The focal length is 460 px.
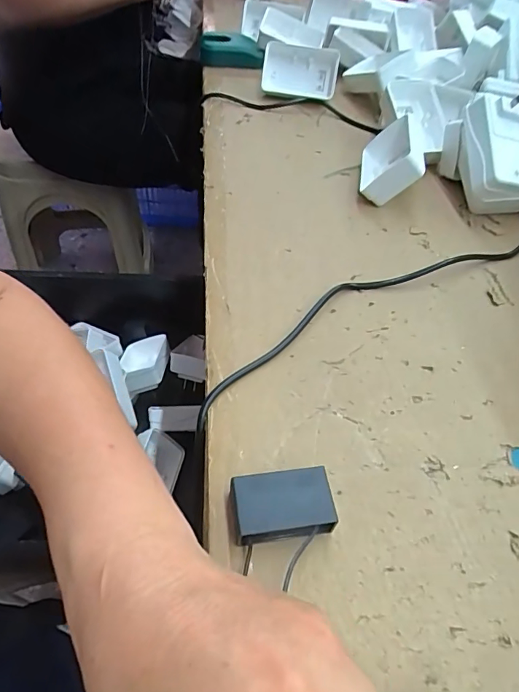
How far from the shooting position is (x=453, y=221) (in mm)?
424

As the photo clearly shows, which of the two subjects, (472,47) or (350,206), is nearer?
(350,206)

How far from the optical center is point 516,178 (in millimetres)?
398

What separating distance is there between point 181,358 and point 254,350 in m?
0.269

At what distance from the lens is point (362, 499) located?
0.243 metres

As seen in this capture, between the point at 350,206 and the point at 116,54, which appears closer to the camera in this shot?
the point at 350,206

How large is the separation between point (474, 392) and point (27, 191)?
108.4cm

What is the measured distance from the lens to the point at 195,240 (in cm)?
165.1

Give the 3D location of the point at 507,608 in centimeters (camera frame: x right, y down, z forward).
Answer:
(11.6, 12.2, 21.3)

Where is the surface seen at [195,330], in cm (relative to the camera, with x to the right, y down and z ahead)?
(-8.8, -2.2, 63.5)

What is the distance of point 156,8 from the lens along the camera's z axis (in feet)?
4.102

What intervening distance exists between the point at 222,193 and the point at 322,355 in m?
0.205

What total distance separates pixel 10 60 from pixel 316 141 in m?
0.627

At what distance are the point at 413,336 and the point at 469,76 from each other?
0.413m

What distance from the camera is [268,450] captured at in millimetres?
255

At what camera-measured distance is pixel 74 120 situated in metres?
0.866

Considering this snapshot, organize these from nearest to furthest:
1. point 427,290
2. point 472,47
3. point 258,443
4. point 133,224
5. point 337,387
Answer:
point 258,443 < point 337,387 < point 427,290 < point 472,47 < point 133,224

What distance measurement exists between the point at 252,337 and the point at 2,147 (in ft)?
3.150

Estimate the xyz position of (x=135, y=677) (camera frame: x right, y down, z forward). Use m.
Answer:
(-0.034, 0.091, 0.125)

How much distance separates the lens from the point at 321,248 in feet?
1.262

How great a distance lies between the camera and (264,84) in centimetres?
58.3

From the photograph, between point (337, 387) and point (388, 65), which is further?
point (388, 65)

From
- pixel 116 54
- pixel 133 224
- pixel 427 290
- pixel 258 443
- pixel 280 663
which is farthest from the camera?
pixel 133 224
